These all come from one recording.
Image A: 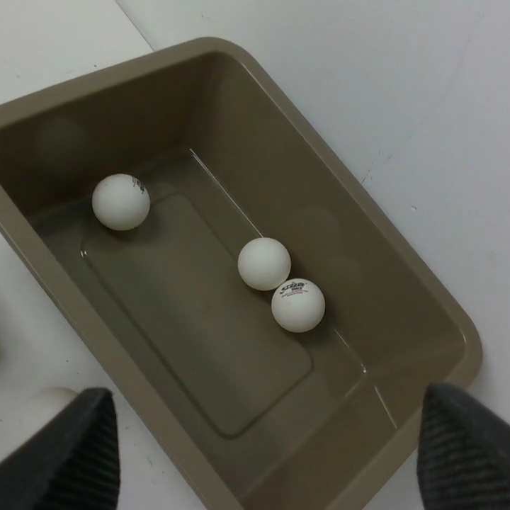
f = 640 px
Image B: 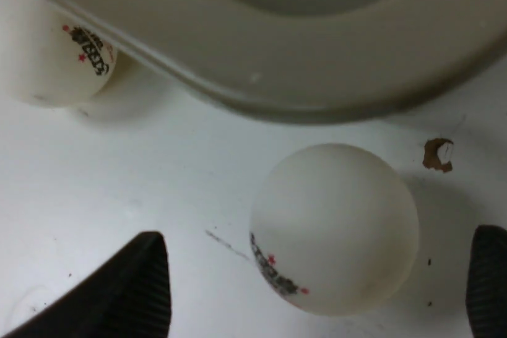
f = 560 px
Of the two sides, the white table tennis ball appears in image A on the left.
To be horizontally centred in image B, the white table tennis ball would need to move left.
